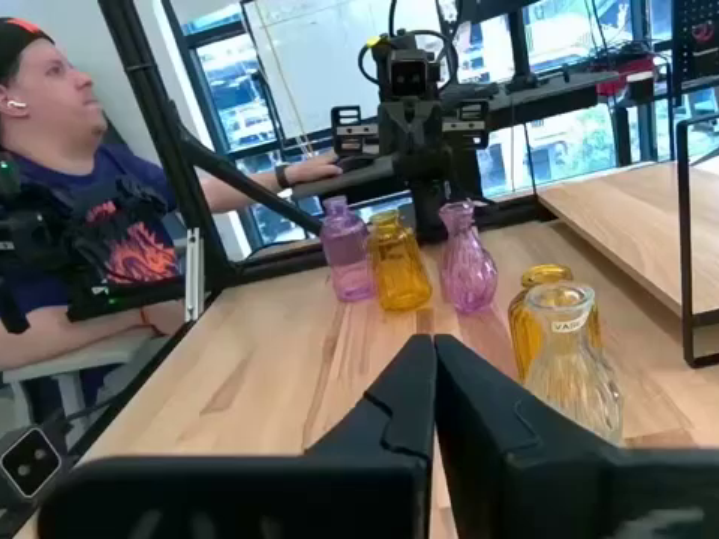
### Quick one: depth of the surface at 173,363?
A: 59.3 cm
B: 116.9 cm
A

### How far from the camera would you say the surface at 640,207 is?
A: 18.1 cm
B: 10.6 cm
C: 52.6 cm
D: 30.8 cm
C

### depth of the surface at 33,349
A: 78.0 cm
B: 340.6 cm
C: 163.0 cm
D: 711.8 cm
A

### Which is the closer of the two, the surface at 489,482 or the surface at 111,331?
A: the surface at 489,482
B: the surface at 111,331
A

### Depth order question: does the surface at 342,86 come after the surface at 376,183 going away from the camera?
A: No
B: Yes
B

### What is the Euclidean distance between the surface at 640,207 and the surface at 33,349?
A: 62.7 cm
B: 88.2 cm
B

